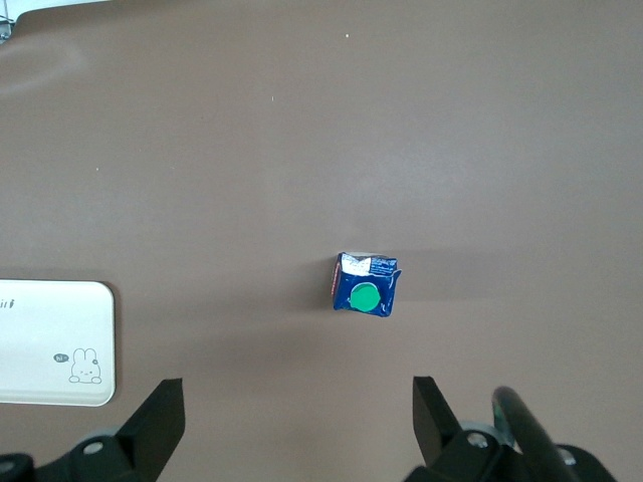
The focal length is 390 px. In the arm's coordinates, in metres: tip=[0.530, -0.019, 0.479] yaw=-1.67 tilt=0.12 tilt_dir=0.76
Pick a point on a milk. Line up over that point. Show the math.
Milk: pixel (363, 283)
Where the gripper would land: (342, 268)
Gap right in the picture ≈ 0.031 m
Gap up in the picture ≈ 0.004 m
Picture right, in the arm's axes = (cos(yaw), sin(yaw)) = (cos(-1.67), sin(-1.67)) = (-0.099, -0.995)
Picture up, in the arm's axes = (-sin(yaw), cos(yaw)) = (0.995, -0.099)
Move = gap right · picture right + gap up · picture up = 0.031 · (-0.099, -0.995) + 0.004 · (0.995, -0.099) = (0.001, -0.031) m
Goal = tip + move = (0.530, -0.019) + (0.001, -0.031) = (0.531, -0.050) m
Length of the move = √(0.001² + (-0.031)²) = 0.031 m
Lined up to begin with (within 0.02 m)? 0.031 ≥ 0.02, so no
